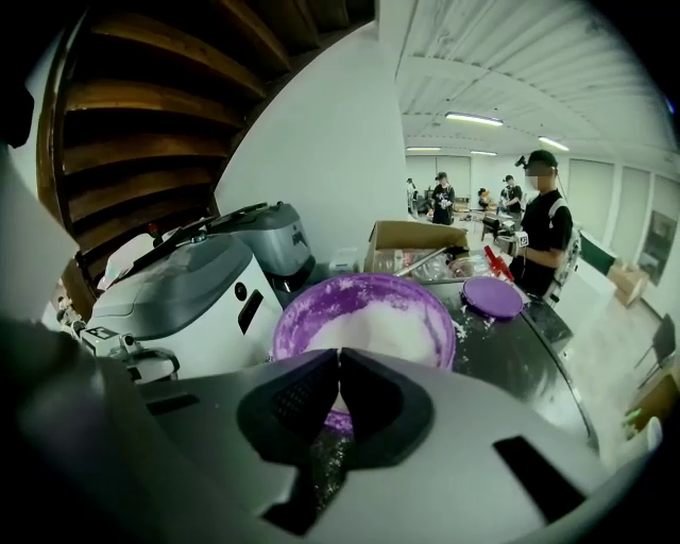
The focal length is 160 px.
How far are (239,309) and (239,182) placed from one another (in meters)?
1.293

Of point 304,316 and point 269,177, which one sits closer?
point 304,316

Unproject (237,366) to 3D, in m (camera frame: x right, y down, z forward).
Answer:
(-0.258, 0.248, 0.329)

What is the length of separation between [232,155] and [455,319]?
1717mm

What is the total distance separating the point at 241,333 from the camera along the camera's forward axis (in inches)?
14.50

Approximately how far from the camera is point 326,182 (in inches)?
44.36

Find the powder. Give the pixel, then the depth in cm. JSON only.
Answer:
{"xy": [372, 330], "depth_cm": 20.7}

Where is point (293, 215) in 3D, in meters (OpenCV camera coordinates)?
(-0.305, -0.358, 1.022)

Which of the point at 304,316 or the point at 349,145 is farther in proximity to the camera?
the point at 349,145

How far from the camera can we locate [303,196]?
1185mm

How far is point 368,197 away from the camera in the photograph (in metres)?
1.167

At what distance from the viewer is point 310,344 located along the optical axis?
19.2 cm

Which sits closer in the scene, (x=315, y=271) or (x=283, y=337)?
(x=283, y=337)

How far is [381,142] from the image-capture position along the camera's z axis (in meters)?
0.963

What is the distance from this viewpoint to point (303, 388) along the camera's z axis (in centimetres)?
6.8

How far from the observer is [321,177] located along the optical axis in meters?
1.112

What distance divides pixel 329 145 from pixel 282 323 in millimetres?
1264

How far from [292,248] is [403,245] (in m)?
0.662
